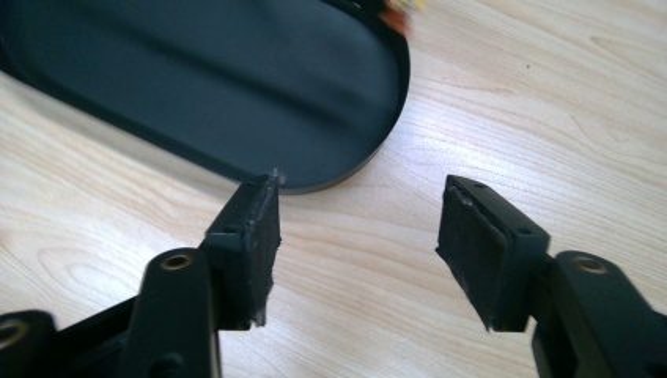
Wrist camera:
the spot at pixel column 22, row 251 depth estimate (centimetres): 21.6
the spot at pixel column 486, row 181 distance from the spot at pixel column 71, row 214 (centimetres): 27.1
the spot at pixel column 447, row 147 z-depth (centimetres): 22.8
